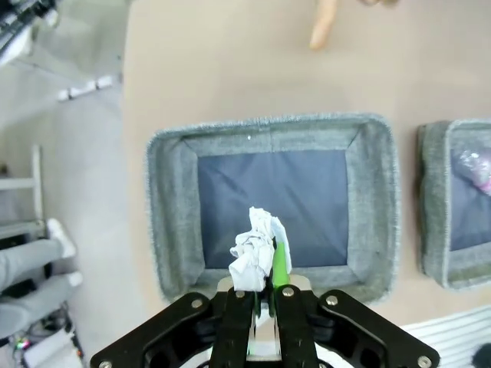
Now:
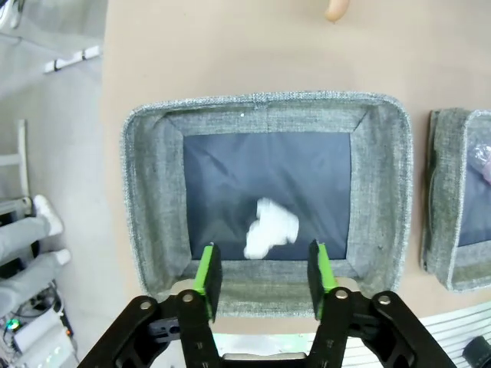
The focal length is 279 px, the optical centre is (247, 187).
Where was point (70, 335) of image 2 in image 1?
[80, 356]
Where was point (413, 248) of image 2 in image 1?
[410, 252]
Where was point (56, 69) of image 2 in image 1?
[70, 97]
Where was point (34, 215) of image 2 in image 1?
[48, 238]
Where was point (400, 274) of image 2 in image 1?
[395, 273]
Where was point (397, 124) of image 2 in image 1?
[383, 138]
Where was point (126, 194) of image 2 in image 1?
[148, 205]
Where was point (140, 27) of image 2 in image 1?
[156, 60]
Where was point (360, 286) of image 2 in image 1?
[360, 289]
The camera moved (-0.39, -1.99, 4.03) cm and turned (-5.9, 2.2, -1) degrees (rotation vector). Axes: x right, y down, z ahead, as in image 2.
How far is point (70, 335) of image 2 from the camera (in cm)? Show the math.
Same point in image 1: (80, 356)
Lens distortion: too large to triangulate
Depth by eye ≈ 153.4 cm
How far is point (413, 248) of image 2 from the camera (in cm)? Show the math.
Same point in image 1: (410, 252)
Lens distortion: too large to triangulate
Depth by eye ≈ 33.1 cm
